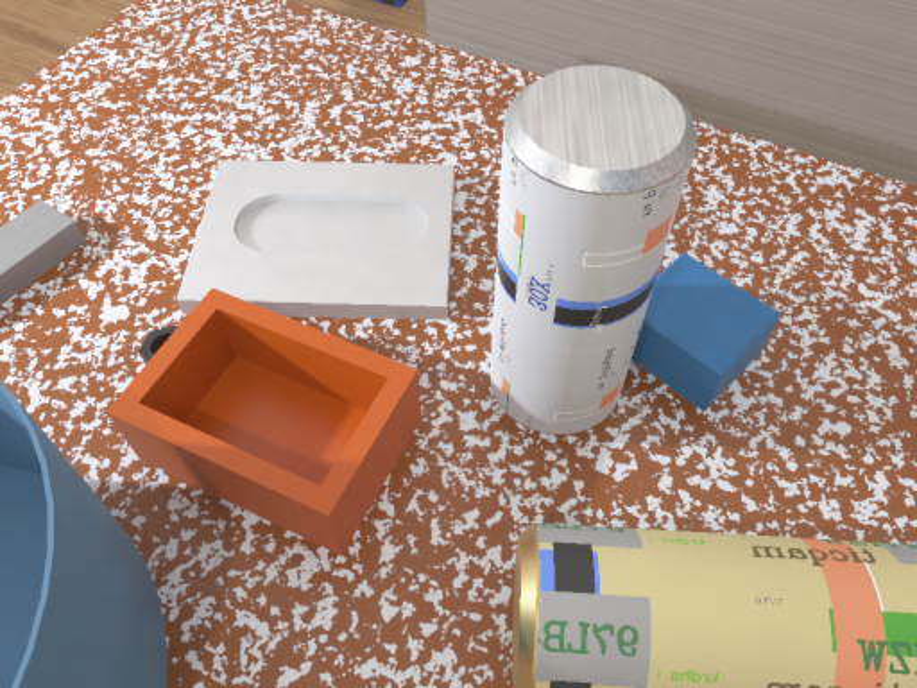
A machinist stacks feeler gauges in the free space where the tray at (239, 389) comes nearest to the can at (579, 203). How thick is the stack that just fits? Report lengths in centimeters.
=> about 3 cm
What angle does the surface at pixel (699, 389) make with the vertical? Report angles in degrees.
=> about 0 degrees
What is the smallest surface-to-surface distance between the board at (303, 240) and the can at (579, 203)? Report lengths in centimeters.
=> about 3 cm
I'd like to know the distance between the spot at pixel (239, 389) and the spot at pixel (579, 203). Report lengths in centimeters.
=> about 17 cm
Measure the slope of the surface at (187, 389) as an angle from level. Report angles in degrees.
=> about 90 degrees
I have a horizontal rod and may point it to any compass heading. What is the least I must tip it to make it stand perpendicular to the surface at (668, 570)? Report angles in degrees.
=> about 77 degrees
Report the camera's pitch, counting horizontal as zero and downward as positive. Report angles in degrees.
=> about 54 degrees
